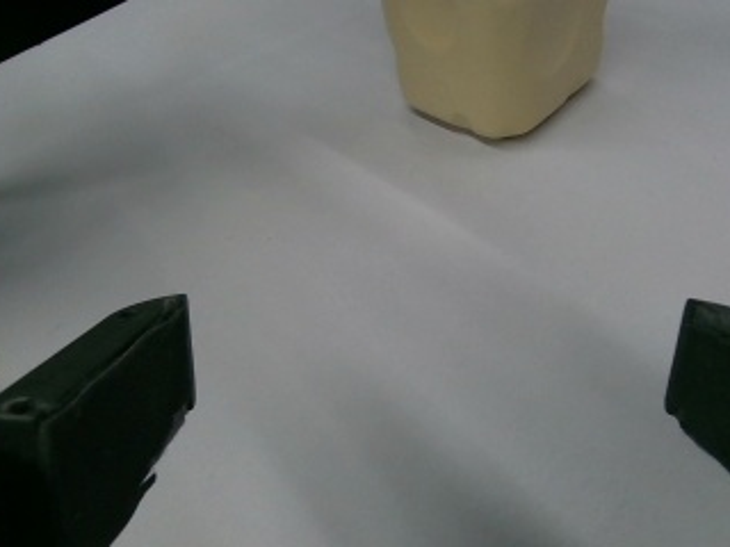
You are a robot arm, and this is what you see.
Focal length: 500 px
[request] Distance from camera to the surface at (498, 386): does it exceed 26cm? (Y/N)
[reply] N
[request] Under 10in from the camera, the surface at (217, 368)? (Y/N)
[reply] Y
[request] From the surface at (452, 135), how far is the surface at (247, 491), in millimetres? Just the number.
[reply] 183
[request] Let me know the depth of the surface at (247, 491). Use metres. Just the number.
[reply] 0.161
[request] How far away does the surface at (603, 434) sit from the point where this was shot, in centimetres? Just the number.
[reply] 14.4
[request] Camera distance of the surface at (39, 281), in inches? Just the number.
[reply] 10.2
